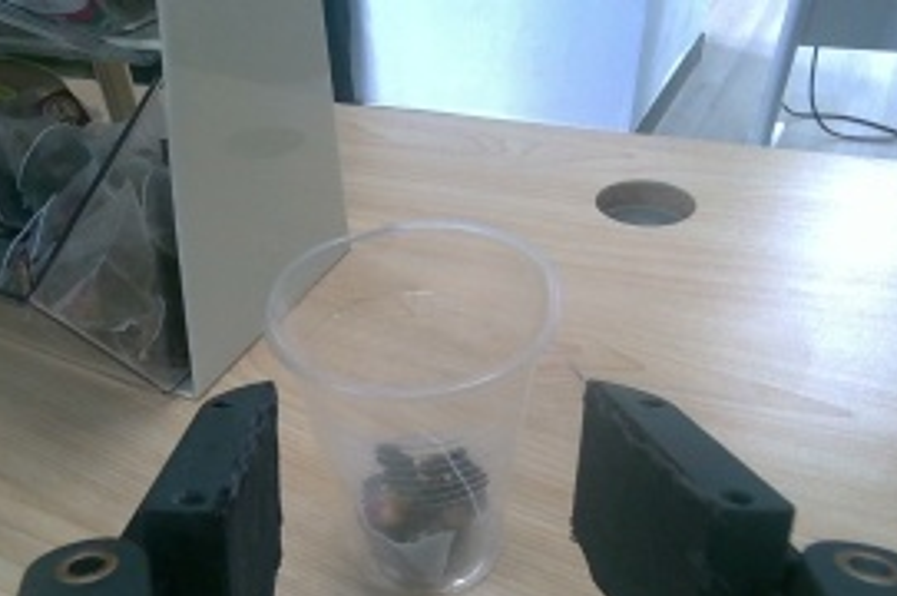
Give me the width of the plastic cup at (x=408, y=336), please.
~5.5 cm
Can u tell how long the plastic cup at (x=408, y=336) is
~8.9 cm
